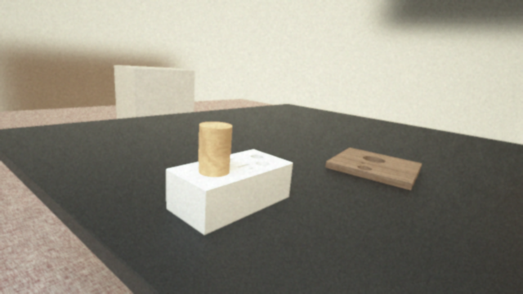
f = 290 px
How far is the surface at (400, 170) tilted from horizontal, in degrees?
0 deg
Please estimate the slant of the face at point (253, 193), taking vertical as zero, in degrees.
0 deg
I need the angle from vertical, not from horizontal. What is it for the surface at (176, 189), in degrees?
0 deg
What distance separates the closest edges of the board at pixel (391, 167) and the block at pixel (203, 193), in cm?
19.6 cm
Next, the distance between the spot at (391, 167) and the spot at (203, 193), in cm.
47.9 cm
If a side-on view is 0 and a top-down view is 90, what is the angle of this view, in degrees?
16 deg
